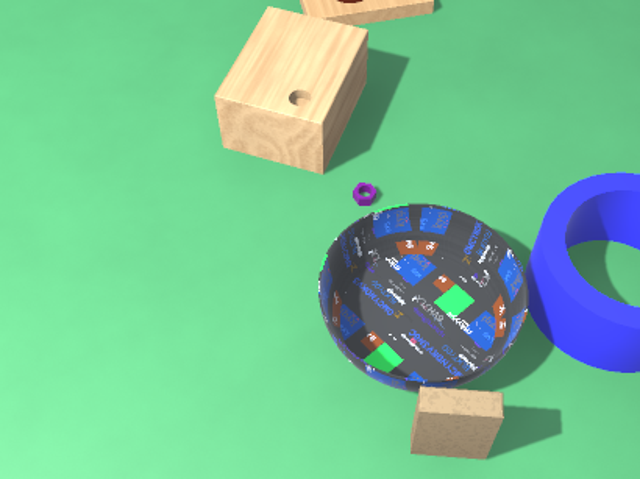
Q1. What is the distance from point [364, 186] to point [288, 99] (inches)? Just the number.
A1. 2.8

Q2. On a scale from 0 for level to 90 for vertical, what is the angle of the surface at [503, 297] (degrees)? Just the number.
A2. 66

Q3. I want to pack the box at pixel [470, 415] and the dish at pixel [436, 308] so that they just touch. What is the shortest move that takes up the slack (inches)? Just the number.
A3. 0.4

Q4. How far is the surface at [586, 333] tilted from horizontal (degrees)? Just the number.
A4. 90

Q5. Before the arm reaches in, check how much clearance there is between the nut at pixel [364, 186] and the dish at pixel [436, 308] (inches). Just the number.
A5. 1.4

